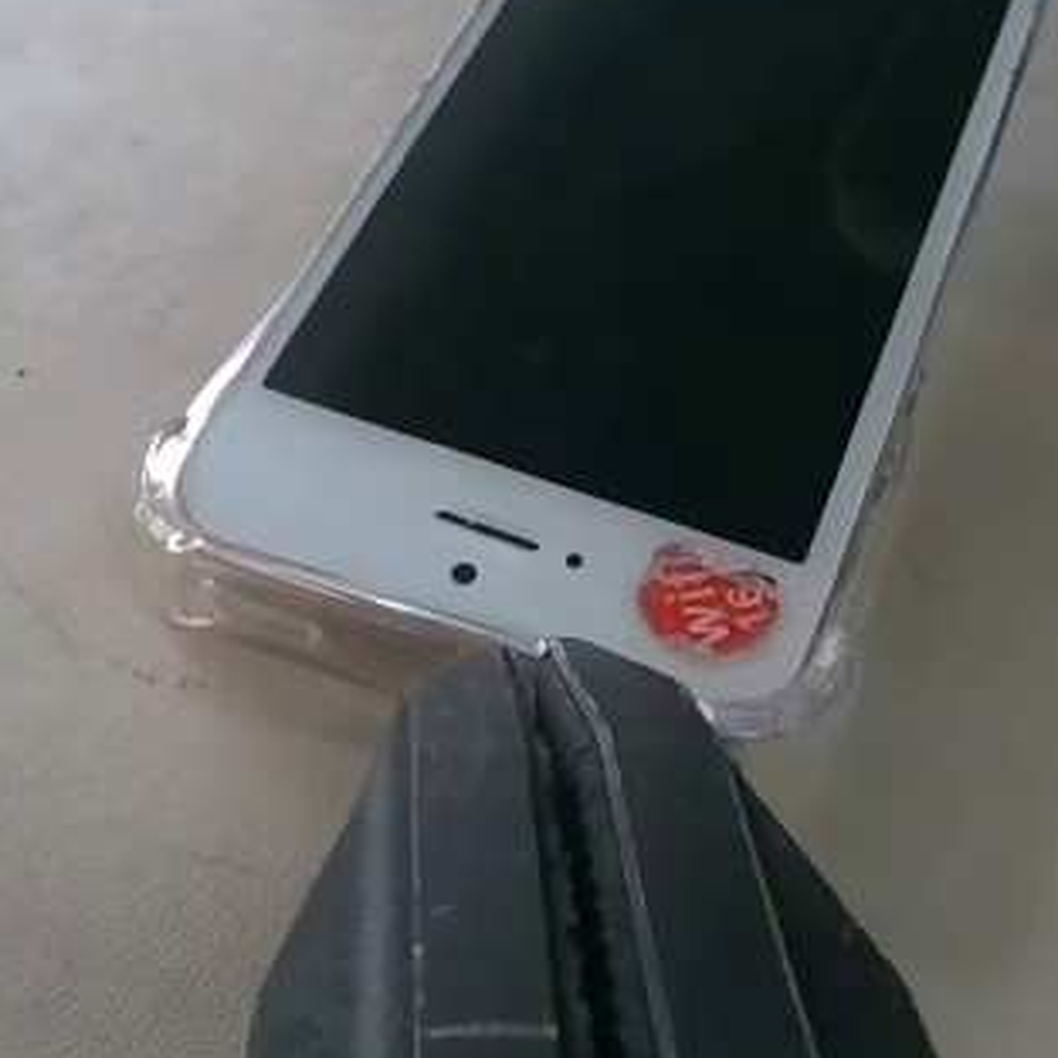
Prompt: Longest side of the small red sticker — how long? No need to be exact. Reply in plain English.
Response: The object referred to as the small red sticker is roughly 1cm long.

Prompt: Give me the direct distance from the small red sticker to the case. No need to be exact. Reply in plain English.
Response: The real-world distance between the small red sticker and the case is approximately 4cm.

